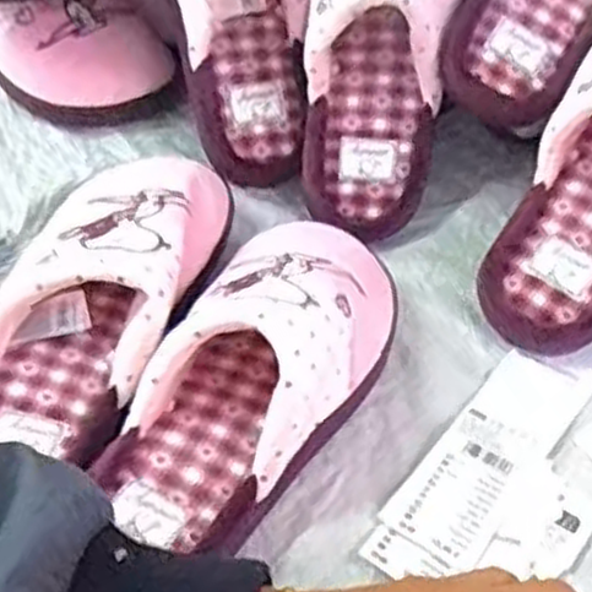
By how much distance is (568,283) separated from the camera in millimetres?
522

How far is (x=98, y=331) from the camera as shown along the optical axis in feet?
1.623

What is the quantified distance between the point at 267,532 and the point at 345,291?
122mm

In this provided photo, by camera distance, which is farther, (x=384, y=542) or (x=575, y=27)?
(x=575, y=27)

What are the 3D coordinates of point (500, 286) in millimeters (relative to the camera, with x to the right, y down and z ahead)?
(114, -5, 534)

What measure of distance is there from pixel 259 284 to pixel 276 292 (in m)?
0.013

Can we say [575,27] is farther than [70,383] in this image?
Yes

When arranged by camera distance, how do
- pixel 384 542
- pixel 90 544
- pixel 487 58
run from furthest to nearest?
pixel 487 58 → pixel 384 542 → pixel 90 544

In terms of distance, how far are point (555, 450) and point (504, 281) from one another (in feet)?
0.329

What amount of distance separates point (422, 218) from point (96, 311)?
21.3 cm

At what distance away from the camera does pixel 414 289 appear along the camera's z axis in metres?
0.558

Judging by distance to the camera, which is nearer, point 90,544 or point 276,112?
point 90,544

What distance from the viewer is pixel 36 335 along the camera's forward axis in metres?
0.485

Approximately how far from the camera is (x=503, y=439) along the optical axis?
0.485 m

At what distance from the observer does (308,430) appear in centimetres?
45.7

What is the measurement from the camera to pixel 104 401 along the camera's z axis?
0.468 metres

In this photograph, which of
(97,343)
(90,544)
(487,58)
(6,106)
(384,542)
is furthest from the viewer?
(6,106)

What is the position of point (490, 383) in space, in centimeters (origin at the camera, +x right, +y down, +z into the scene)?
(10.5, 4.7, 51.2)

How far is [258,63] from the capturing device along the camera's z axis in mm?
607

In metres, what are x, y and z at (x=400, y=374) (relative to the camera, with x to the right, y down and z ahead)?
(0.056, 0.042, 0.511)

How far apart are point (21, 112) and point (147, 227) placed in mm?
213

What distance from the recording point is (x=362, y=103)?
1.917ft

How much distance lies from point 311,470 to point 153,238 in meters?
0.141
